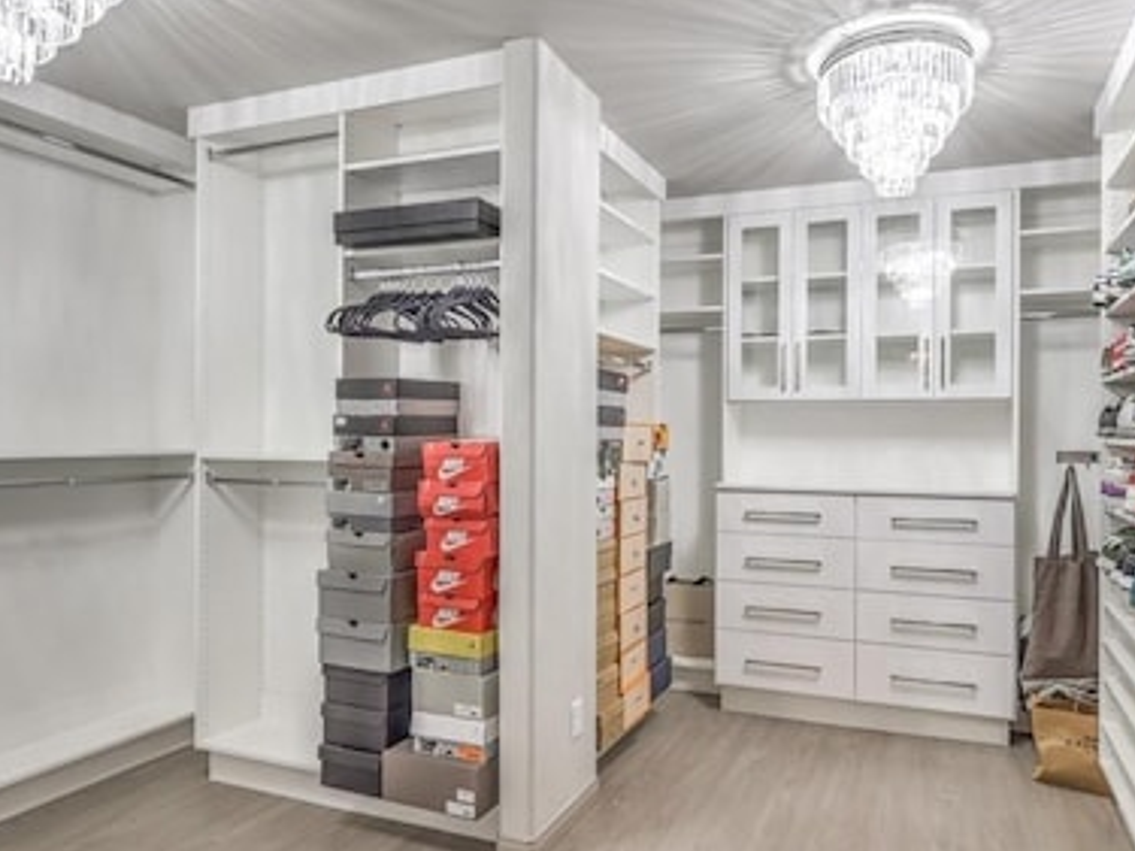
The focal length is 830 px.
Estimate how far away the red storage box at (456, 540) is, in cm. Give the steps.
Edge pixels: (423, 542), (498, 540)
Actual span ≈ 22.6 cm
Span in the image = √((498 - 423)² + (542 - 540)²) = 75 px
Distance = focal length · actual span / span in the image = 830 · 22.6 / 75 = 250.1 cm
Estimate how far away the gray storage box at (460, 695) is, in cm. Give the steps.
Edge pixels: (411, 690), (498, 693)
Actual span ≈ 26.2 cm
Span in the image = √((498 - 411)² + (693 - 690)²) = 87 px
Distance = focal length · actual span / span in the image = 830 · 26.2 / 87 = 250.0 cm
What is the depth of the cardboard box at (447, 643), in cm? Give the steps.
Edge pixels: (407, 641), (497, 645)
Actual span ≈ 26.9 cm
Span in the image = √((497 - 407)² + (645 - 641)²) = 90 px
Distance = focal length · actual span / span in the image = 830 · 26.9 / 90 = 248.1 cm
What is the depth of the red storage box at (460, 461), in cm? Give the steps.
Edge pixels: (421, 464), (499, 457)
Actual span ≈ 23.4 cm
Span in the image = √((499 - 421)² + (464 - 457)²) = 78 px
Distance = focal length · actual span / span in the image = 830 · 23.4 / 78 = 249.0 cm
